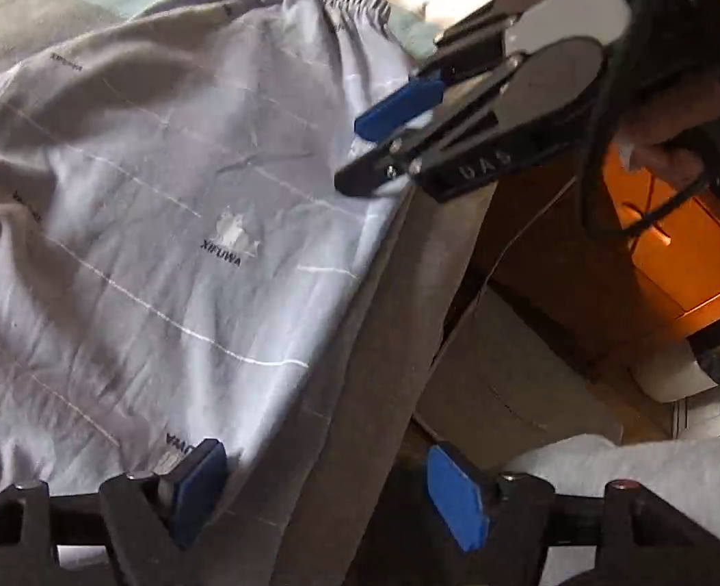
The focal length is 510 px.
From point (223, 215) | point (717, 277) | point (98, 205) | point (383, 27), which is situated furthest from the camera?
point (717, 277)

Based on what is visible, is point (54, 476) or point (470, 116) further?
point (470, 116)

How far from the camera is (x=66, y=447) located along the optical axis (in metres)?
0.148

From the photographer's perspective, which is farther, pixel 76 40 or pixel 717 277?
pixel 717 277

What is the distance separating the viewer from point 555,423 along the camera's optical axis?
2.660ft

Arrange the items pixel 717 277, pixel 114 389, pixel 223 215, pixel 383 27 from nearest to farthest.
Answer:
pixel 114 389, pixel 223 215, pixel 383 27, pixel 717 277

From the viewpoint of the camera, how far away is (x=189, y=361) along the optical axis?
181 millimetres

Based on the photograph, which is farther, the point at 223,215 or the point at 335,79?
the point at 335,79

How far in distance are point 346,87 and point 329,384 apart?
0.184m

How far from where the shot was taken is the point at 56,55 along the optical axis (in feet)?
0.671

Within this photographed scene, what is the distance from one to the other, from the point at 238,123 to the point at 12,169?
115mm

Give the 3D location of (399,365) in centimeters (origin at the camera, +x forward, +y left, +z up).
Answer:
(22.6, -1.8, -3.2)

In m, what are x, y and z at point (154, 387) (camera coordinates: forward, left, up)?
(0.171, 0.074, -0.033)

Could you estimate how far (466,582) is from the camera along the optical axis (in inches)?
2.48

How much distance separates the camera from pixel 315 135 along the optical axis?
264 mm

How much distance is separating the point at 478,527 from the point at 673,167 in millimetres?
179

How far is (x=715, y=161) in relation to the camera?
7.18 inches

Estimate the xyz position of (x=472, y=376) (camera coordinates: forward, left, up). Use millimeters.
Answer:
(783, -178, -130)

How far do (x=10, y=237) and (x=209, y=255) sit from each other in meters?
0.084

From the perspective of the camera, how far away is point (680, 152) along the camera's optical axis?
0.600 feet

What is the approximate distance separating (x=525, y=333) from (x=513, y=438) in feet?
0.653

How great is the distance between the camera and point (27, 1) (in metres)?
0.240

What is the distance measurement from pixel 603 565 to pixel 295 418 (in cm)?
14.0
